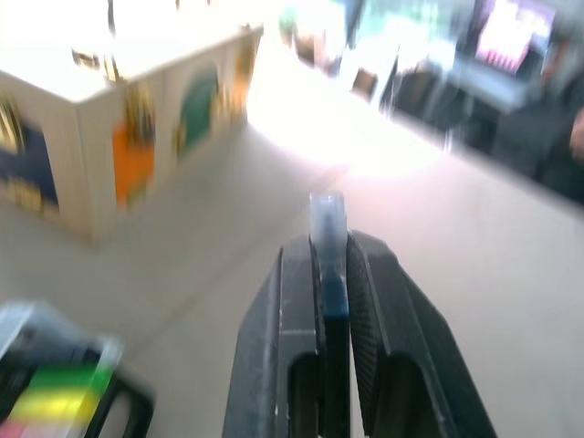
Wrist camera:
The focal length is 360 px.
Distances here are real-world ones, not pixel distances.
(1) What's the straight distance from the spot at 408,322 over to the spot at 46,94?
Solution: They're about 23.1 centimetres apart.
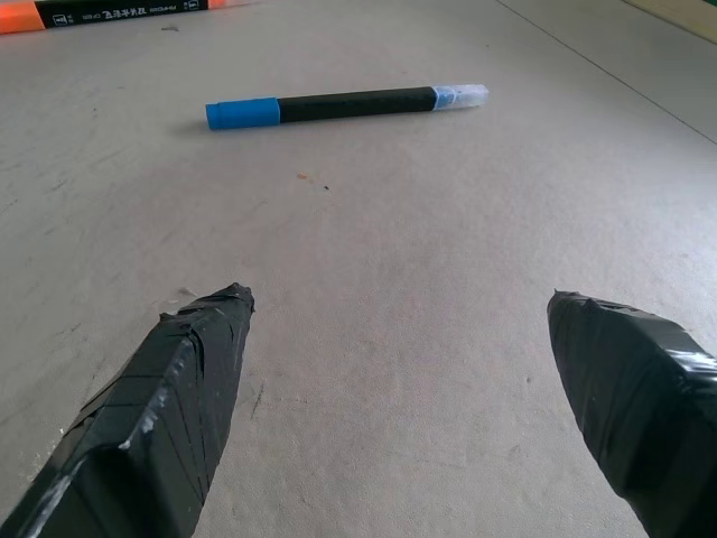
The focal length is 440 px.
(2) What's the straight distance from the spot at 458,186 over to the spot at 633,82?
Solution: They're about 17.5 centimetres apart.
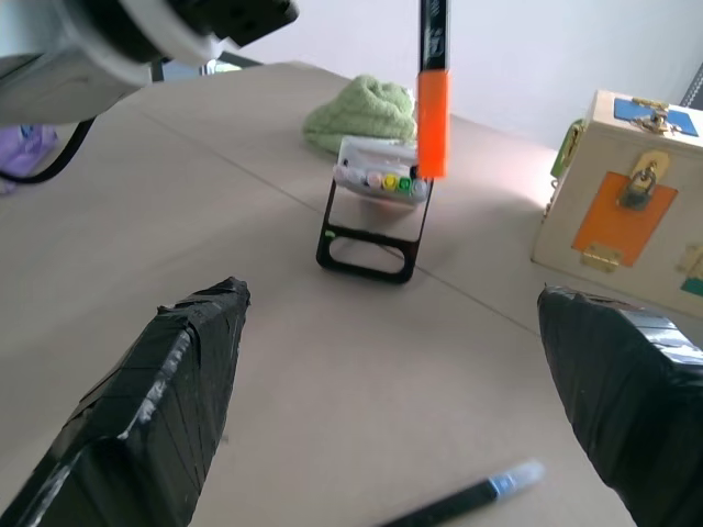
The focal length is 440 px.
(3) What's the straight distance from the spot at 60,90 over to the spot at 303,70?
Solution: They're about 74.4 centimetres apart.
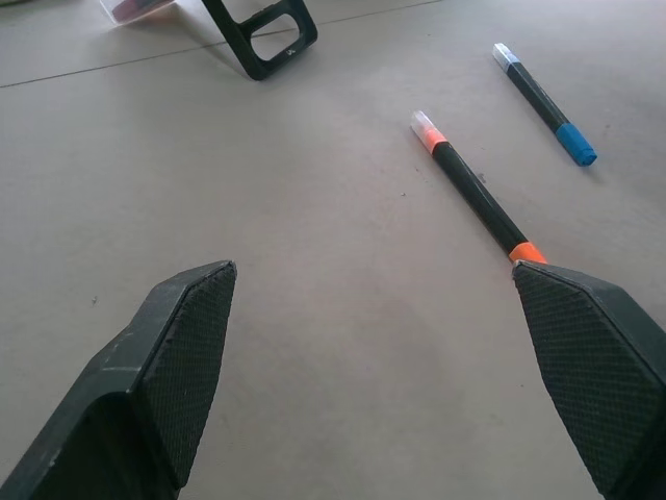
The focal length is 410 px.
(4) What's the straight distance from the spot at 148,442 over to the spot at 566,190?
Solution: They're about 23.9 centimetres apart.
